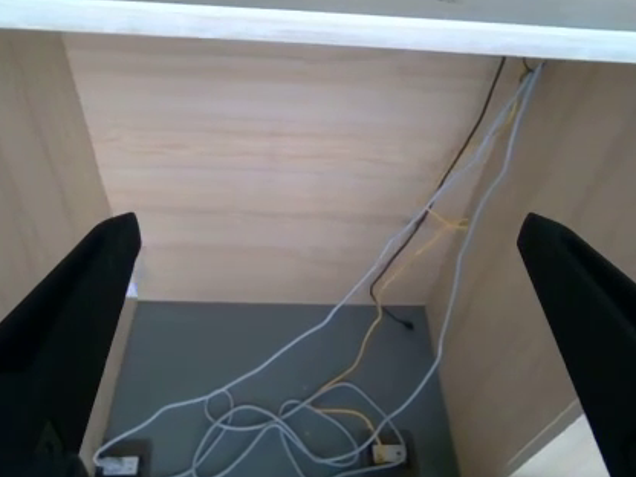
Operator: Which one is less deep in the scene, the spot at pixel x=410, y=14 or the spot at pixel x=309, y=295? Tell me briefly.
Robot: The spot at pixel x=410, y=14, by the look of it.
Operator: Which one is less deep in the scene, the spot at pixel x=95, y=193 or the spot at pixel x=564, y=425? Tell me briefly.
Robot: The spot at pixel x=564, y=425, by the look of it.
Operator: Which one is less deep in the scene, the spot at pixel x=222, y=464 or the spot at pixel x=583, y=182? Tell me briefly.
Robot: The spot at pixel x=583, y=182, by the look of it.
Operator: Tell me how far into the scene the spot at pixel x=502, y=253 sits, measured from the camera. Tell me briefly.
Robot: 37.3 inches or so.
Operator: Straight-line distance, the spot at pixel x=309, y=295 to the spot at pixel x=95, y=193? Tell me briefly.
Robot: Best guess: 22.6 inches.
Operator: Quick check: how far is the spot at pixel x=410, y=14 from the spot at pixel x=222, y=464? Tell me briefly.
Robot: It's about 40.9 inches.
